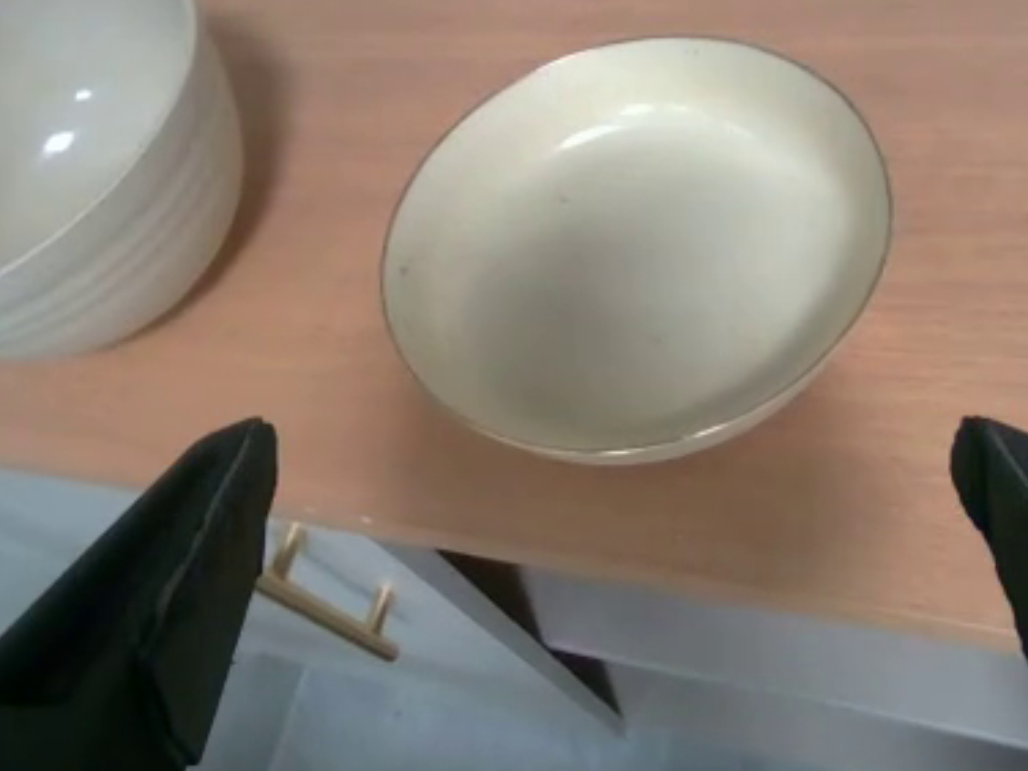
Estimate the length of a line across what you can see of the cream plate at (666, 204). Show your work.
True size: about 15.2 cm
Edges: (494, 435), (778, 56)
Size in the image = sqrt((778 - 494)^2 + (435 - 56)^2) = 474 px
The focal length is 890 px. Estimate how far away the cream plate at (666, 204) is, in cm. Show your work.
Distance = focal length * true size / size in the image = 890 * 15.2 / 474 = 28.5 cm
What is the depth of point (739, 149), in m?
0.295
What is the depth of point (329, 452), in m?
0.291
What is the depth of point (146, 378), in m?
0.328
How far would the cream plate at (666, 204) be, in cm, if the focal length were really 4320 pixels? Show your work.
Distance = focal length * true size / size in the image = 4320 * 15.2 / 474 = 138.5 cm
